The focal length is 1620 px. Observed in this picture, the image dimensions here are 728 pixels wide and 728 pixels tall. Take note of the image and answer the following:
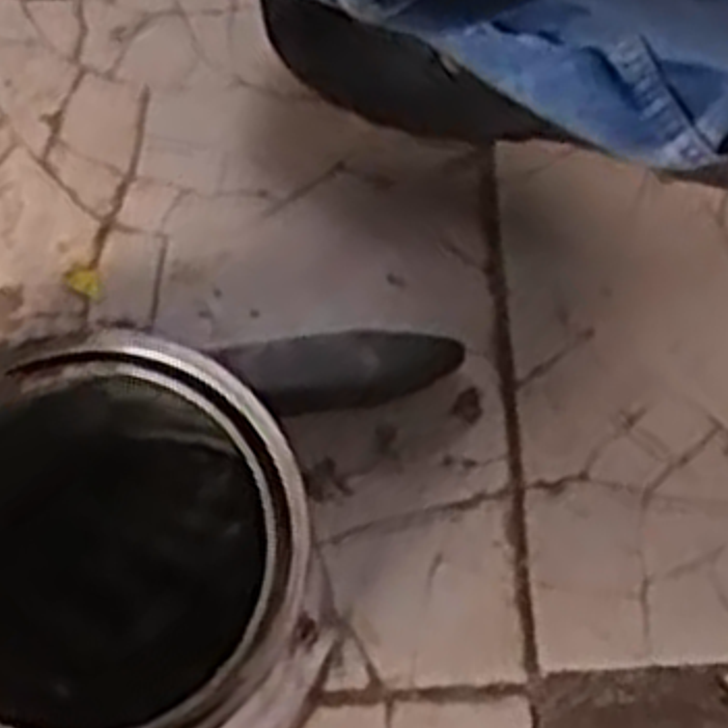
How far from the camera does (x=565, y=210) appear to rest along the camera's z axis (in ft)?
2.376

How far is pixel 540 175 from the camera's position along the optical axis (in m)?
0.726

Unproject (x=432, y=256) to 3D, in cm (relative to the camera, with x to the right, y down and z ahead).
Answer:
(3.1, -4.9, 72.9)

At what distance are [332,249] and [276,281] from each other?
2.9cm

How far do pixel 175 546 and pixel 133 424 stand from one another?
0.177 ft

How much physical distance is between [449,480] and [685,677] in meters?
0.127

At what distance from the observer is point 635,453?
27.49 inches

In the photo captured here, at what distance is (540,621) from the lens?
0.678 metres

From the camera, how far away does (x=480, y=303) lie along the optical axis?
719 mm

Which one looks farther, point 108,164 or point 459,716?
point 108,164

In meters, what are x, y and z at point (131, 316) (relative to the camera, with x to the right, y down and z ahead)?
(-0.105, -0.022, 0.732)

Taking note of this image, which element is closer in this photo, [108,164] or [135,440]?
[135,440]

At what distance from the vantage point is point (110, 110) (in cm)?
77.6

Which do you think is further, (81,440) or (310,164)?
(310,164)

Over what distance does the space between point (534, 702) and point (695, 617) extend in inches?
3.00

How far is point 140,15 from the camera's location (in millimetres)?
787

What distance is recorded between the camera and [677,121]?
0.619 meters

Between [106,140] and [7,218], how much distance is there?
6.1 centimetres

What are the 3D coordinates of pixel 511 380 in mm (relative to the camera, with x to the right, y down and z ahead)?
(64, 7, 709)

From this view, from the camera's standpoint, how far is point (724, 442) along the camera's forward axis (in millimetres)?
698

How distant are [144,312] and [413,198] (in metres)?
0.134
